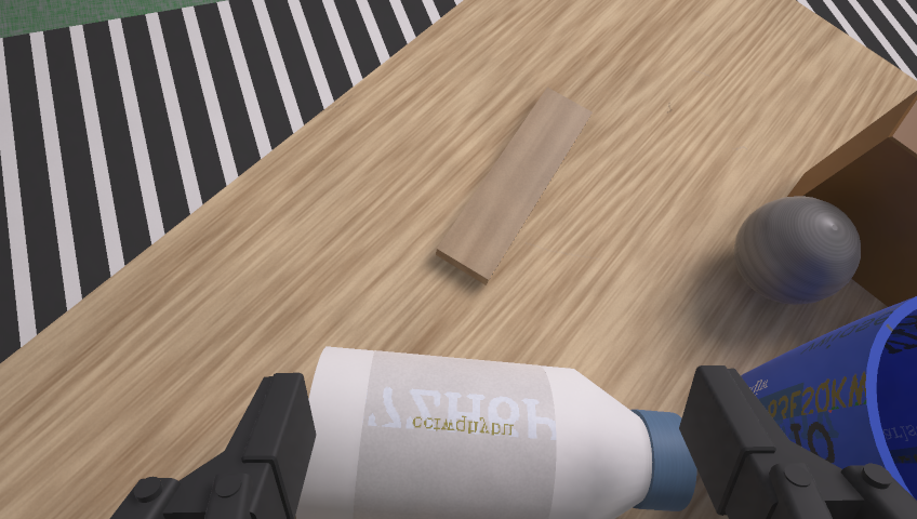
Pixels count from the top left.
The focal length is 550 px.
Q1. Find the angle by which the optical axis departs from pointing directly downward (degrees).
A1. 23°.

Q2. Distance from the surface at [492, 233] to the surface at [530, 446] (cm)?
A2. 9.6 cm.

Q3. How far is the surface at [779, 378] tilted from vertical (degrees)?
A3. 5°.

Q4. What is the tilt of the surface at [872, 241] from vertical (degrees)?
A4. 0°.

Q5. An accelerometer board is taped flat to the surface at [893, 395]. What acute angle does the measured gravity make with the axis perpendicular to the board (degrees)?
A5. 85°.

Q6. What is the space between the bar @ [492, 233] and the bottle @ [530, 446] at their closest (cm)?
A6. 4.0 cm.

